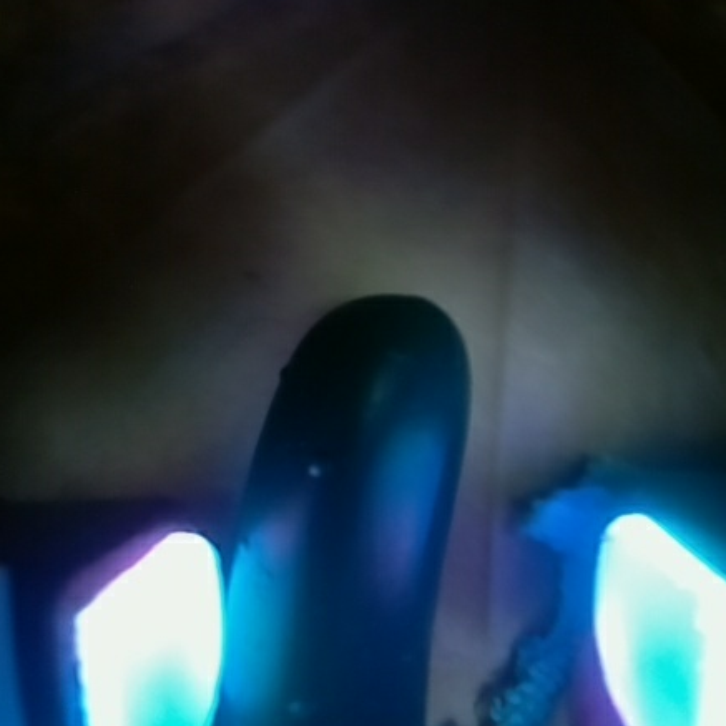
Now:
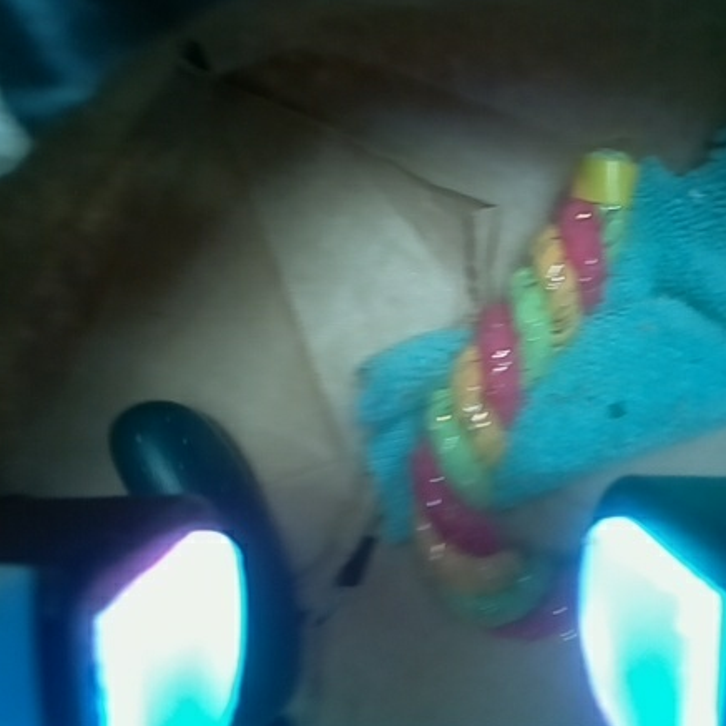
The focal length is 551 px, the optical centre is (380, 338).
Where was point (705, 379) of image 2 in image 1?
out of view
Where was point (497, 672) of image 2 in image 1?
out of view
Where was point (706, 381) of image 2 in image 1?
out of view
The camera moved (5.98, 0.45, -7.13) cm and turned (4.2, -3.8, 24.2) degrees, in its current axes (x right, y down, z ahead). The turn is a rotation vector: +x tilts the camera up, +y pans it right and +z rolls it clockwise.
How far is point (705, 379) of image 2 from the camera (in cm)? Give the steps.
In image 1: out of view, so can't triangulate
Estimated depth: about 11.7 cm
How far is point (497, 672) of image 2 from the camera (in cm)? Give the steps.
In image 1: out of view, so can't triangulate
Estimated depth: about 13.2 cm
